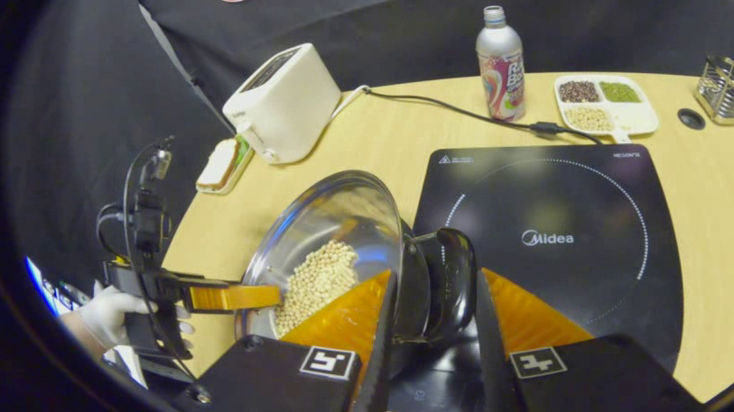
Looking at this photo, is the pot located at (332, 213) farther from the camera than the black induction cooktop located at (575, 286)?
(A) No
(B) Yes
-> B
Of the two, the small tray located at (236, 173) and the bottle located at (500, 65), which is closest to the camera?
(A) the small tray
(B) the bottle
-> B
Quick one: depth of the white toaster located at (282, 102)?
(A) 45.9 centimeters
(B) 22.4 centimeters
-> A
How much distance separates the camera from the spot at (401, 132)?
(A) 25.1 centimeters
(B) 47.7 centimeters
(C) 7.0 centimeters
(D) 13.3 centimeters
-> B
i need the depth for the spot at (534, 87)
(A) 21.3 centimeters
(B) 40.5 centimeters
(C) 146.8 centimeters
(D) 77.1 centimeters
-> B
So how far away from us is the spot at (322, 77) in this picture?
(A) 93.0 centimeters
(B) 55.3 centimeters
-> B
